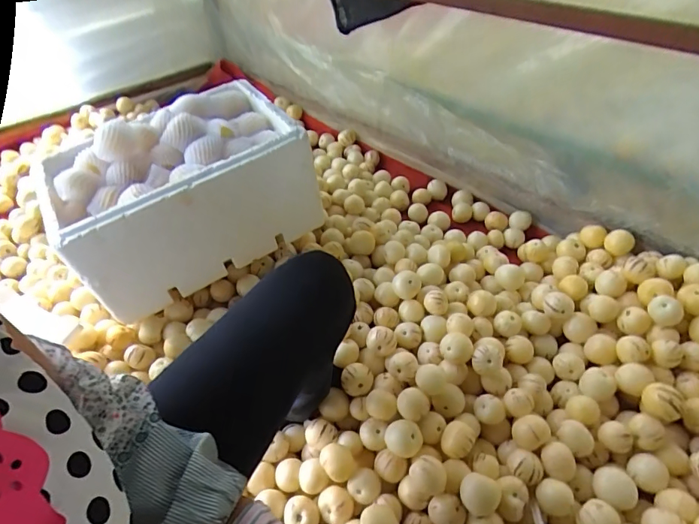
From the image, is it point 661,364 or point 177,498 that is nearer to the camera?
point 177,498

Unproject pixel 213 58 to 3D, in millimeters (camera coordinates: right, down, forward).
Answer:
(-457, -688, 1489)

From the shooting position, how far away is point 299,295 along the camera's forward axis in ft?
1.632

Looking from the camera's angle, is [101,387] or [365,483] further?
[365,483]

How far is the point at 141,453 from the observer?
1.153 feet

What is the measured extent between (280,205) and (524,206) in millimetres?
602

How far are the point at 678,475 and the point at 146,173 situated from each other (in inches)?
38.32

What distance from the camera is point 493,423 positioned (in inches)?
28.03

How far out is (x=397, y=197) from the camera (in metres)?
1.144

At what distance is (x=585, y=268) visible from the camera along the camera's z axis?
90.8 centimetres

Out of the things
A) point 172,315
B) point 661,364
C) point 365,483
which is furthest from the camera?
point 172,315

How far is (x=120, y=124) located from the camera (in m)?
0.757

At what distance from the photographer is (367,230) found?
101.2cm

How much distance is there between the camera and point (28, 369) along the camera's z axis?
8.94 inches

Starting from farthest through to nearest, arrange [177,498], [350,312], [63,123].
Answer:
[63,123] → [350,312] → [177,498]

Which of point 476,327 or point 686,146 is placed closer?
point 476,327

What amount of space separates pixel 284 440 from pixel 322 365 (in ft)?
0.885

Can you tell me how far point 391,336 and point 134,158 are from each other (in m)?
0.560

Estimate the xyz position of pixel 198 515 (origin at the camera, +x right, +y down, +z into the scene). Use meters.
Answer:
(-0.115, 0.193, 0.336)

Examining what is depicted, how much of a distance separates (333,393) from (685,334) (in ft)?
2.038

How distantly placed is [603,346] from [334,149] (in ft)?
3.043

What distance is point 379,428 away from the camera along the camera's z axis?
69.7 cm

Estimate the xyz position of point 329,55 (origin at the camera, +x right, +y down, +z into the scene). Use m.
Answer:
(-0.054, -0.558, 1.195)
